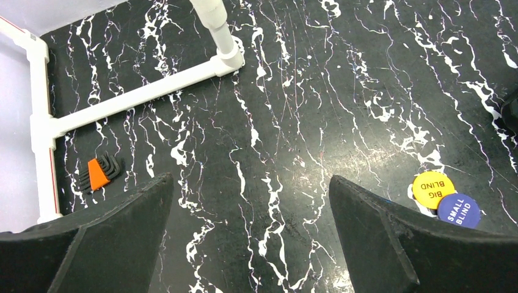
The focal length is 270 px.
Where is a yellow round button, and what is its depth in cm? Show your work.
Location: (432, 186)
Edges: (417, 201), (445, 176)
Size in pixels = √((445 − 417)² + (201 − 176)²) = 38 px
Real size ≈ 4.9 cm
Depth = focal length × real size ÷ size in pixels = 270 × 4.9 ÷ 38 = 34.8 cm
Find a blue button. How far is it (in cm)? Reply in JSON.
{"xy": [459, 210], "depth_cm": 32.6}
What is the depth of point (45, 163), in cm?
44.4
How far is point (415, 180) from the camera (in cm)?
34.7
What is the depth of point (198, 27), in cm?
47.6
